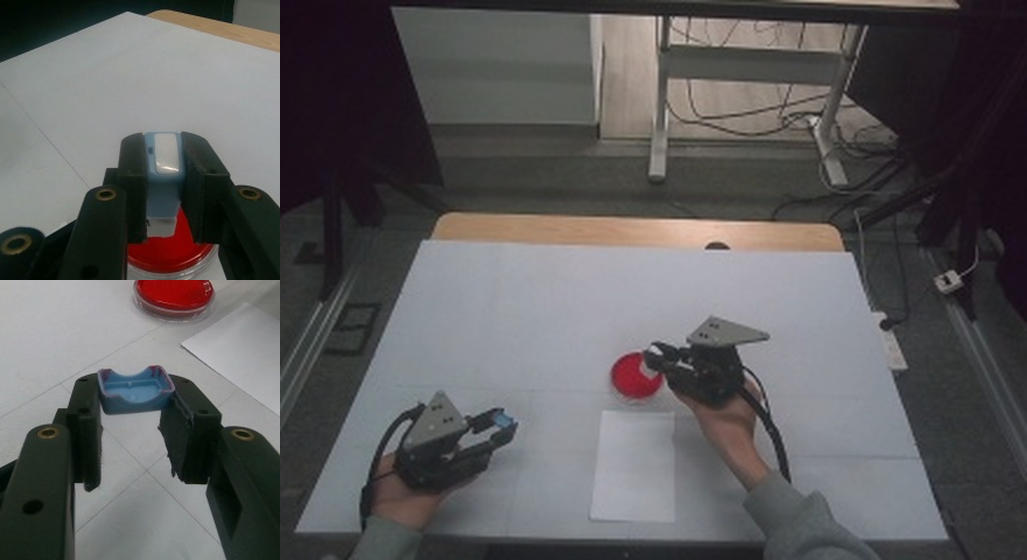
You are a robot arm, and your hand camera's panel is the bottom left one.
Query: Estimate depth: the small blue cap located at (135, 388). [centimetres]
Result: around 11.1 centimetres
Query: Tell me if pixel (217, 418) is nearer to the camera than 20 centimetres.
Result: yes
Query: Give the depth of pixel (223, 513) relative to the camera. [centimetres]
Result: around 7.8 centimetres
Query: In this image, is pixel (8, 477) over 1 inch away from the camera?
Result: yes
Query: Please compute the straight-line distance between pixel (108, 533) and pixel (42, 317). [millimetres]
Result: around 199 millimetres
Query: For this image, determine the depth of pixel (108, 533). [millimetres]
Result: around 134 millimetres
